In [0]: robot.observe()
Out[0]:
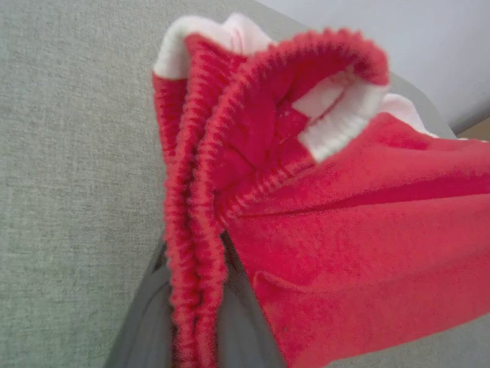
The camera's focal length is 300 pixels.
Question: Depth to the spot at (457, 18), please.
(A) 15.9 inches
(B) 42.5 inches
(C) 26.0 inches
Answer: (C) 26.0 inches

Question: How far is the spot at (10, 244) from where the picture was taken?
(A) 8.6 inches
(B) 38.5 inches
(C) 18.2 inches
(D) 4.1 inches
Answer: (D) 4.1 inches

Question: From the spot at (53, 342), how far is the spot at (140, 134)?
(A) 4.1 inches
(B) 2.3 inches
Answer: (A) 4.1 inches

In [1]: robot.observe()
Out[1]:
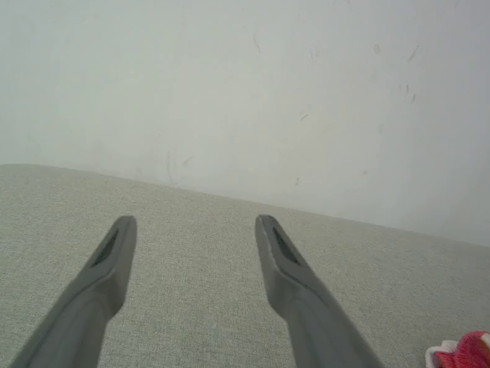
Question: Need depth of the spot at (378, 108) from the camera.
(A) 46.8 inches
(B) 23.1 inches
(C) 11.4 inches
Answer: (B) 23.1 inches

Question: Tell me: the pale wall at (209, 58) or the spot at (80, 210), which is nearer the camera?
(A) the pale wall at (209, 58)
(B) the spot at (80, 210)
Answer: (B) the spot at (80, 210)

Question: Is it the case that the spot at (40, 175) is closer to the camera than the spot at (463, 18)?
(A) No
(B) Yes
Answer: (B) Yes

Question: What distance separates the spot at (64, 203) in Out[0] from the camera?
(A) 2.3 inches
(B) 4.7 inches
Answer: (B) 4.7 inches

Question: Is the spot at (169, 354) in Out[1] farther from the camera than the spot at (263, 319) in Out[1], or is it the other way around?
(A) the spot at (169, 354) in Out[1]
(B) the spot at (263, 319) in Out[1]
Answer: (B) the spot at (263, 319) in Out[1]

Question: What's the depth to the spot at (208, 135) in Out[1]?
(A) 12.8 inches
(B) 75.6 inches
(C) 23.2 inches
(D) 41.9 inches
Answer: (C) 23.2 inches

